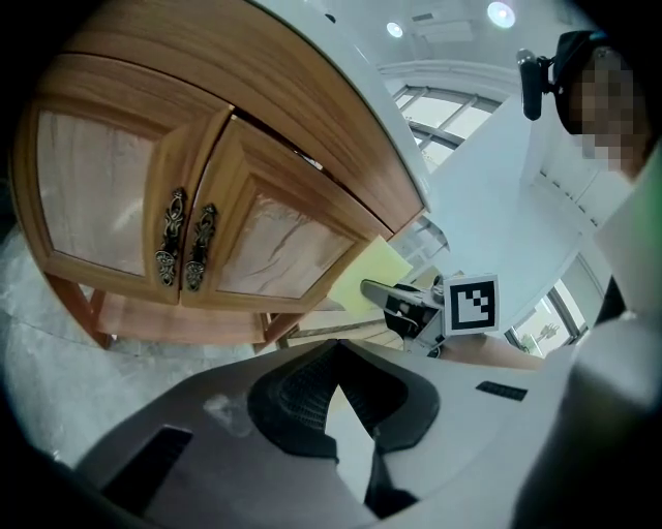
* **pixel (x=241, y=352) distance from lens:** 49.3 cm
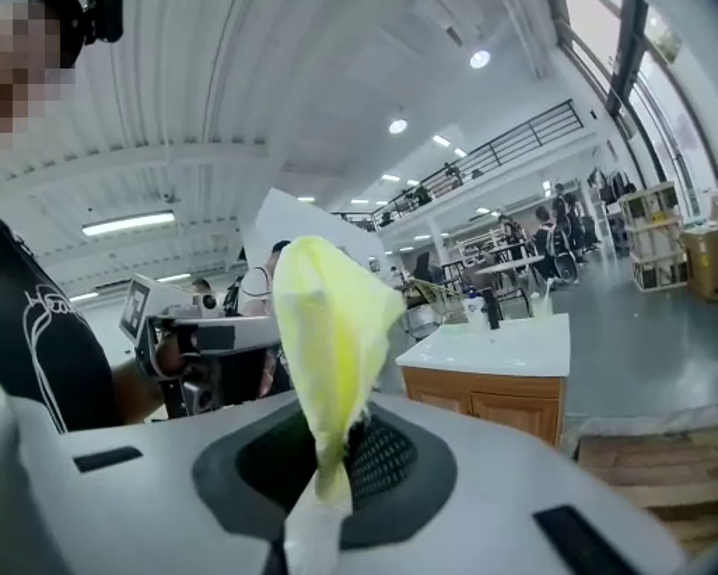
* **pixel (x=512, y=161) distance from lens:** 436.4 cm
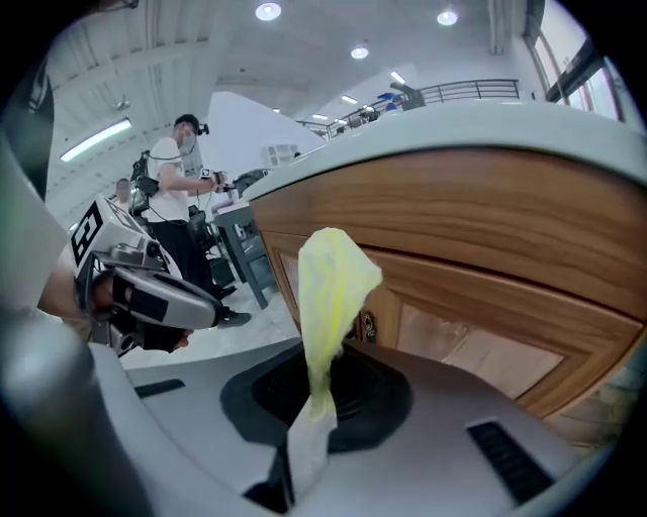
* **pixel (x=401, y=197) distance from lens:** 9.6 cm
